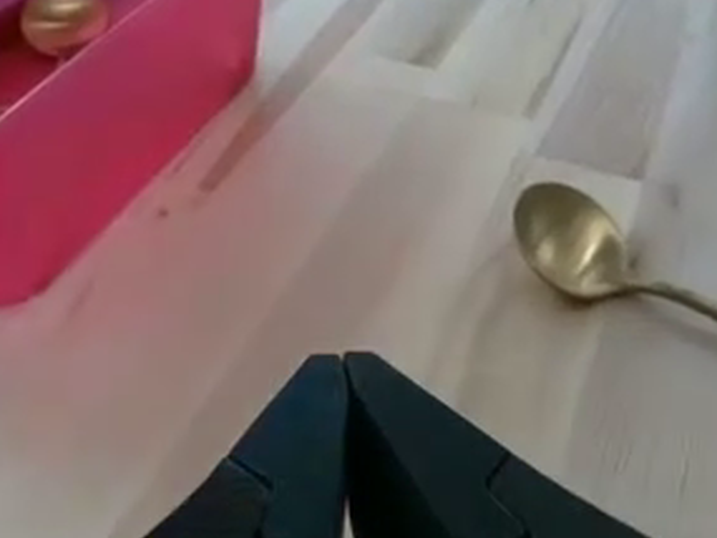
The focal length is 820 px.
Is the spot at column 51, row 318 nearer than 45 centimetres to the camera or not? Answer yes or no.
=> yes
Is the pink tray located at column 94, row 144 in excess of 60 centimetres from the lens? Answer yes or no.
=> no
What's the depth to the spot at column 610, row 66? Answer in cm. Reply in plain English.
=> Approximately 35.0 centimetres.
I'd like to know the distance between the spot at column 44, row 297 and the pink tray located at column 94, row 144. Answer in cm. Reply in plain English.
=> About 5.0 centimetres.
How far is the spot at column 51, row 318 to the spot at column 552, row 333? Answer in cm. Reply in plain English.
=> About 14.7 centimetres apart.
